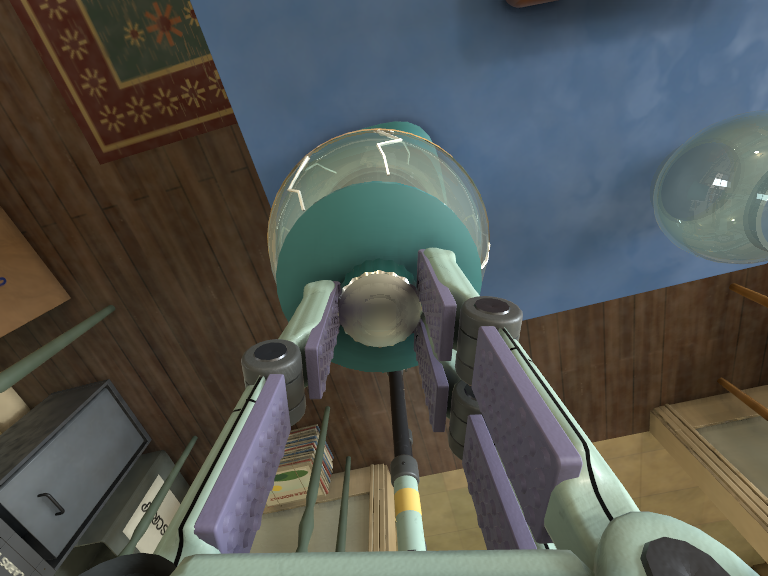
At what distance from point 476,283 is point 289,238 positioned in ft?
0.262

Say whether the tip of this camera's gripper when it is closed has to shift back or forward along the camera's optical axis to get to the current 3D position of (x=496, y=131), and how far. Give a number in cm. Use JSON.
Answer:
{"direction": "forward", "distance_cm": 20.9}

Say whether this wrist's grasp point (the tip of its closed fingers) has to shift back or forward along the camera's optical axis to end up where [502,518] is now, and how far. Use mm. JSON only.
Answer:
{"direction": "back", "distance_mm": 60}

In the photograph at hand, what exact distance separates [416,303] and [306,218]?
0.054 metres

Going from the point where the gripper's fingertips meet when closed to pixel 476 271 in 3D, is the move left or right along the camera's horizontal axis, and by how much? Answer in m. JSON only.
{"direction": "right", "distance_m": 0.041}

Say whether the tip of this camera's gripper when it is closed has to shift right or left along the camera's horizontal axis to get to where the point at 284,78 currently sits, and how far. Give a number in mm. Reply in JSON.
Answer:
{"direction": "left", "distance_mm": 85}

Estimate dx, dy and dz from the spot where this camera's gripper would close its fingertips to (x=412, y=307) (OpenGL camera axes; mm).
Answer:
(12, 5, -5)

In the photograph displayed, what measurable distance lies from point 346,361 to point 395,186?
3.22 inches

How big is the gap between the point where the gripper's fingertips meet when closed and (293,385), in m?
0.044

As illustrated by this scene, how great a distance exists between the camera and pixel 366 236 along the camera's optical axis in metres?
0.141

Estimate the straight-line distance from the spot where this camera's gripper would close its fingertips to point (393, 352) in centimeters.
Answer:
3.8

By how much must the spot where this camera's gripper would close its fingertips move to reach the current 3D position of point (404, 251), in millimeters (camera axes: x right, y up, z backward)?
(10, 27, -14)

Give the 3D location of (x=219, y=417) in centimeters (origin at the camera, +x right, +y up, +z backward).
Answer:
(-70.2, -55.2, -156.0)

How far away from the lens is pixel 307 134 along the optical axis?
33.8cm

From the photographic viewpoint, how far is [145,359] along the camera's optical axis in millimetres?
1437

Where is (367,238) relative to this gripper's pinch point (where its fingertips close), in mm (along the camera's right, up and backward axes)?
(-4, 32, -12)

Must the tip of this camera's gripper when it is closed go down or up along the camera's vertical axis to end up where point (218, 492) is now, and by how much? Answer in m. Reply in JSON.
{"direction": "down", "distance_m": 0.021}

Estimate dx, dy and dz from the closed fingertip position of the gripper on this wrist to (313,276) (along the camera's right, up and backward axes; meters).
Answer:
(-0.027, 0.017, -0.018)

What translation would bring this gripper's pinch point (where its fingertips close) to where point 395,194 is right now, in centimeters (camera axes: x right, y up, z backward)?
(0.6, 4.8, -1.0)

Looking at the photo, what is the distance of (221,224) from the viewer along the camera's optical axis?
122.7 cm
